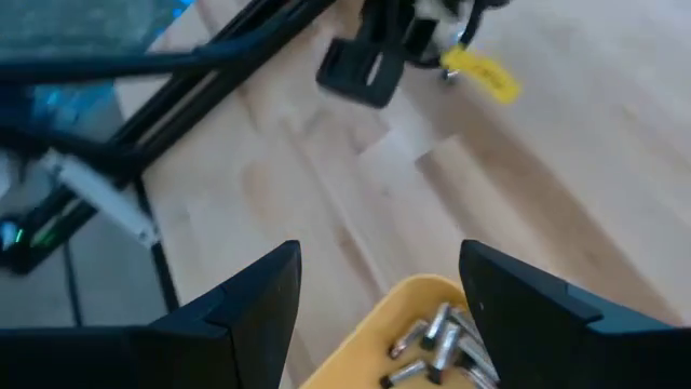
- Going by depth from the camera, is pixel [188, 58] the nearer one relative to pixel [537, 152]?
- No.
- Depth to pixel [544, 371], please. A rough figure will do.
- 3 inches.
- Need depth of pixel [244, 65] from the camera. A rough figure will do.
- 17 inches.
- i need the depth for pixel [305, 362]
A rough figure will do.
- 13 inches.
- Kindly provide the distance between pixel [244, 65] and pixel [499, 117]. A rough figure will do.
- 12 inches.
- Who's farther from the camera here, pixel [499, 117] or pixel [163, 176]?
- Pixel [163, 176].
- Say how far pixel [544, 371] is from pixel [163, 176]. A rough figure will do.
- 20 inches.
